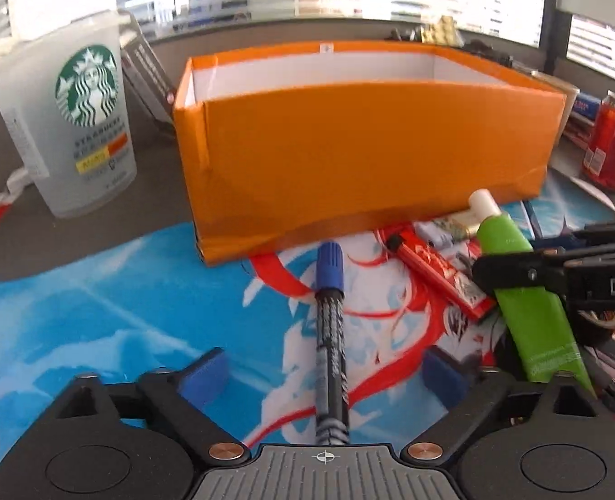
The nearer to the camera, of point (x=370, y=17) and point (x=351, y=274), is point (x=351, y=274).
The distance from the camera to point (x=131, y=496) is four centimetres.
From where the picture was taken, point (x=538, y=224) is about twenty-three centimetres away.
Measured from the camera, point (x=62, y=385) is fourteen centimetres away.
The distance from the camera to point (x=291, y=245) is twenty-one centimetres.
